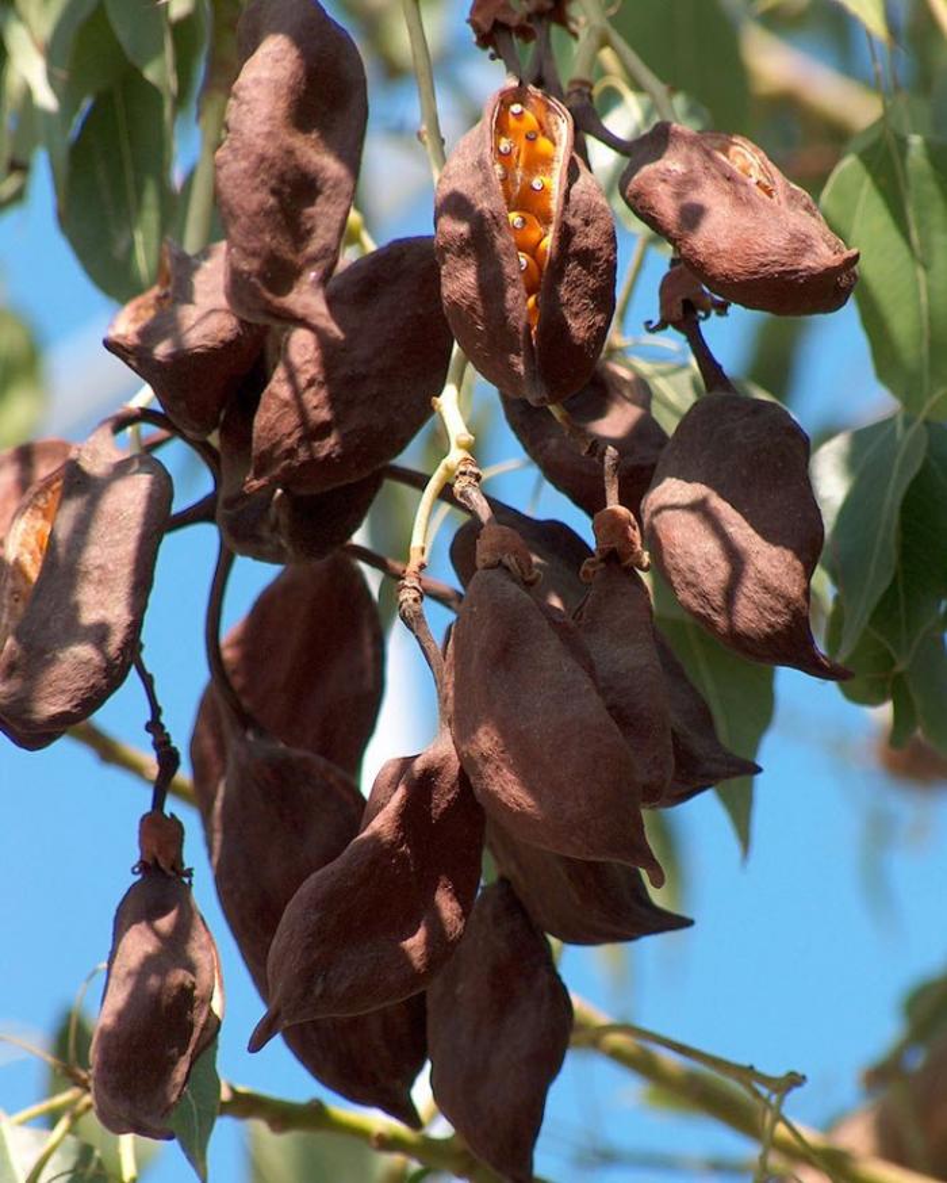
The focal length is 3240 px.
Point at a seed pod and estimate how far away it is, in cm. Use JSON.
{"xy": [544, 743], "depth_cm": 49.2}
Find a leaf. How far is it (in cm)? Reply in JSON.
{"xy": [724, 700], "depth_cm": 66.8}
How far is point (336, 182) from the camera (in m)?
0.54
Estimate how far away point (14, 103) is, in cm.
77.6
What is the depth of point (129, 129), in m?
0.73
